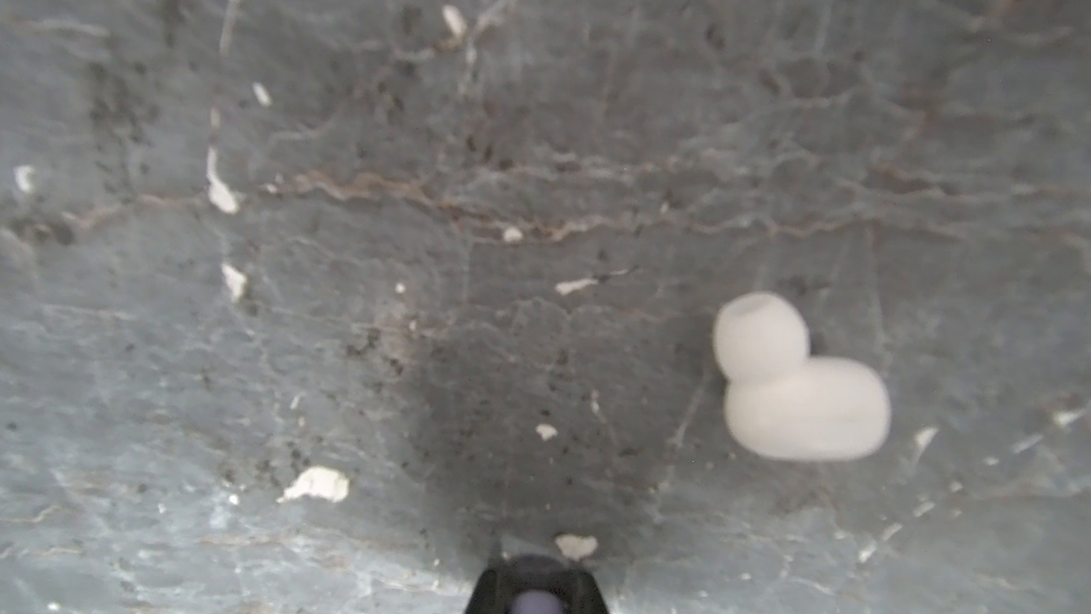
Determine the length of the white two-lobed plastic earbud at (806, 408).
A: 0.281 metres
B: 0.027 metres
C: 0.059 metres
D: 0.129 metres
B
will need to grip the white two-lobed plastic earbud at (806, 408), how wide is it
In metres, please.
0.016 metres.
